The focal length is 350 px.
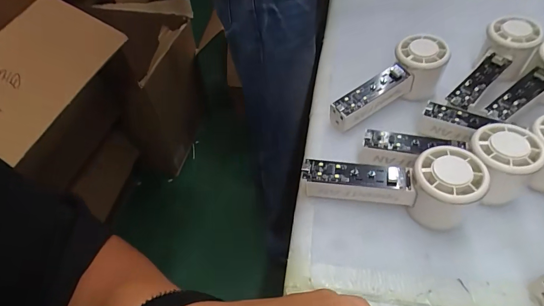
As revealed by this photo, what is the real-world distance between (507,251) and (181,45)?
112.7 centimetres

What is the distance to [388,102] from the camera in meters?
0.420

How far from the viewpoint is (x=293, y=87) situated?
692 mm

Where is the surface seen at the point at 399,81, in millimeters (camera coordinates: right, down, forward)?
(146, -82, 406)

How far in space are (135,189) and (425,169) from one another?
110.8 cm

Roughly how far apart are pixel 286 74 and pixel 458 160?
39.9 centimetres

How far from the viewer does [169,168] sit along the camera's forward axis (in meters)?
1.240

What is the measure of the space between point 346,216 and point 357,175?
2.02 inches

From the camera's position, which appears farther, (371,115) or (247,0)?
(247,0)

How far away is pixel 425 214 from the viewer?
0.335 m

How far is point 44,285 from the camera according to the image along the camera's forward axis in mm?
243

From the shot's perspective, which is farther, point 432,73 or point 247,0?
point 247,0

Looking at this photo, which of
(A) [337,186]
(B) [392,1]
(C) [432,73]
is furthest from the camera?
(B) [392,1]

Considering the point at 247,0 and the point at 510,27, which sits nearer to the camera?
the point at 510,27

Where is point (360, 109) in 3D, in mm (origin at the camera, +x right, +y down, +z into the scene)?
(98, -48, 392)

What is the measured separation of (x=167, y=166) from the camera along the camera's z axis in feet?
4.047

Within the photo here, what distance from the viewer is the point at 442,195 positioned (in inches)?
11.53

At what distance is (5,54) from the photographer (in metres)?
0.816

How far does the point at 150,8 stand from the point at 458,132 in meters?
1.094

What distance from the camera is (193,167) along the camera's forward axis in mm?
1311

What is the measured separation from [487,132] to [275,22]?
37.4 centimetres

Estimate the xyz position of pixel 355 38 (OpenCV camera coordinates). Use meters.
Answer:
(0.132, -0.183, 0.561)

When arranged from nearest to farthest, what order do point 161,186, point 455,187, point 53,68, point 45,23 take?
point 455,187
point 45,23
point 53,68
point 161,186
